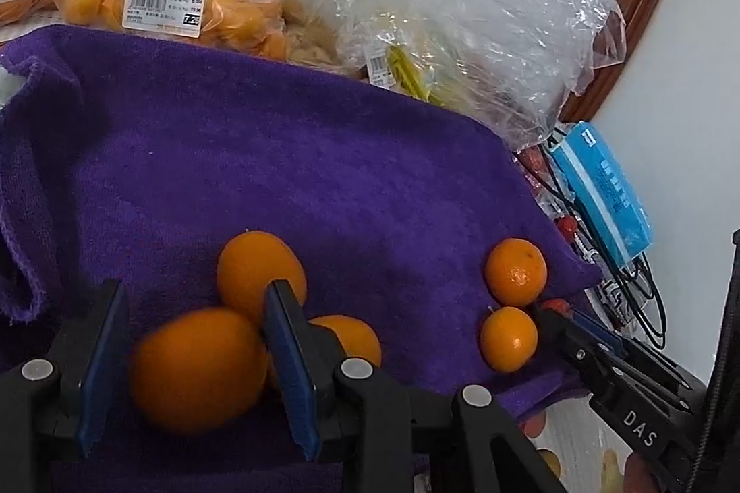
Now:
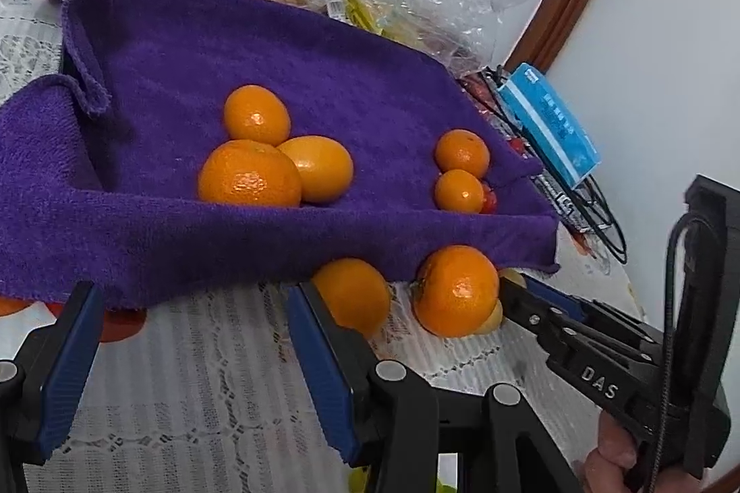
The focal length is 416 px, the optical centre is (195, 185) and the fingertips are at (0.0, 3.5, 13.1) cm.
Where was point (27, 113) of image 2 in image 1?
out of view
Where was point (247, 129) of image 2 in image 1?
[245, 300]
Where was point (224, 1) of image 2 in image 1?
[235, 69]
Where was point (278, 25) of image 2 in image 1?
[305, 98]
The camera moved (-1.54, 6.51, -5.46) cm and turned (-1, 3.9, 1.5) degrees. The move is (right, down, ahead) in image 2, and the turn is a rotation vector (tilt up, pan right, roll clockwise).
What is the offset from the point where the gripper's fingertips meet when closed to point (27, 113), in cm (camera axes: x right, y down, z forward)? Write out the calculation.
Same point in image 1: out of view, so can't triangulate
Estimated depth ≈ 13.5 cm
Right of the camera ≈ -5.8 cm
Down from the camera ≈ -2.5 cm
From the fingertips = (right, down, depth) - fingertips = (-5.8, -2.5, 13.5) - (0.0, 3.5, 13.1) = (-5.8, -6.0, 0.4) cm
Would the fingertips close on that exact spot? no
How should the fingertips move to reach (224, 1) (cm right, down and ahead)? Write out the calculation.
Same point in image 1: (235, 69)
Lens distortion: too large to triangulate
Estimated depth ≈ 27.9 cm
Right of the camera ≈ 2.1 cm
Down from the camera ≈ -13.4 cm
From the fingertips = (right, down, depth) - fingertips = (2.1, -13.4, 27.9) - (0.0, 3.5, 13.1) = (2.1, -16.9, 14.8) cm
Would the fingertips close on that exact spot? no
